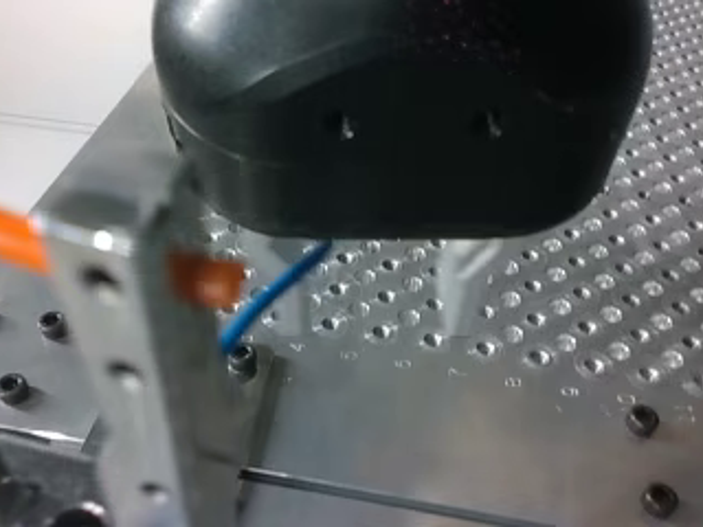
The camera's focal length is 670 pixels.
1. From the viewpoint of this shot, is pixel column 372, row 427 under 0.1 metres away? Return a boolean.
false
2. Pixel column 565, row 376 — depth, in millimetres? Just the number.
249
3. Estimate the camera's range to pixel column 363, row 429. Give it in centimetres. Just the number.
22.4
